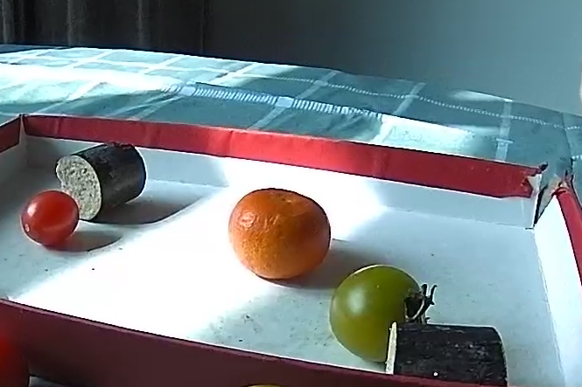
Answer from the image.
**If a cloth is pulled across the picture starting from the right edge, which gets covered first: the orange at (281, 232) or the red cherry tomato at (52, 213)?**
the orange

**If the two vertical halves of the frame changed places, would the red cherry tomato at (52, 213) be found to the right of the centre line?**
yes

